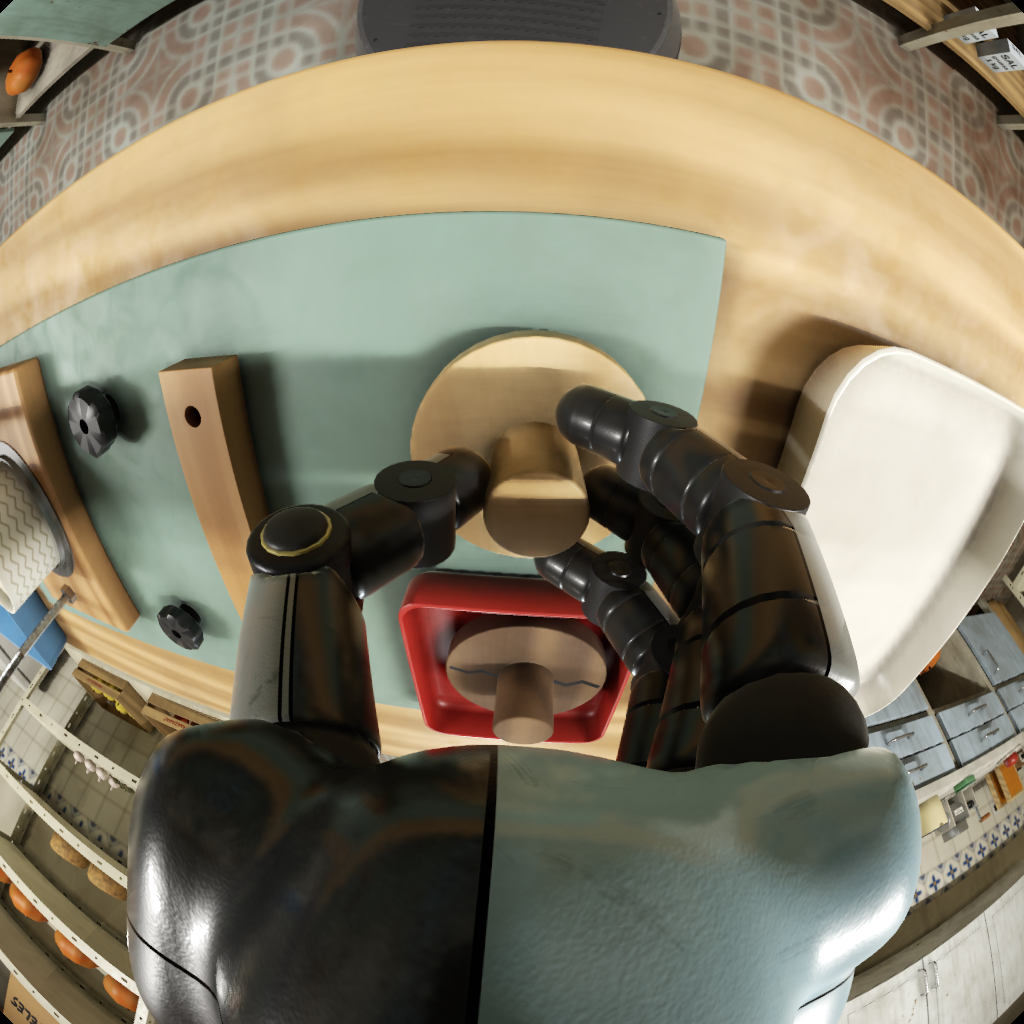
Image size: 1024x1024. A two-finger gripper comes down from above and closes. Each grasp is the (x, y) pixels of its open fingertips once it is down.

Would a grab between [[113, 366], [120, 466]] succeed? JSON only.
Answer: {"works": true}

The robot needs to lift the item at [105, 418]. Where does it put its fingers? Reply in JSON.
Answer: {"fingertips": [[88, 368], [125, 457]]}

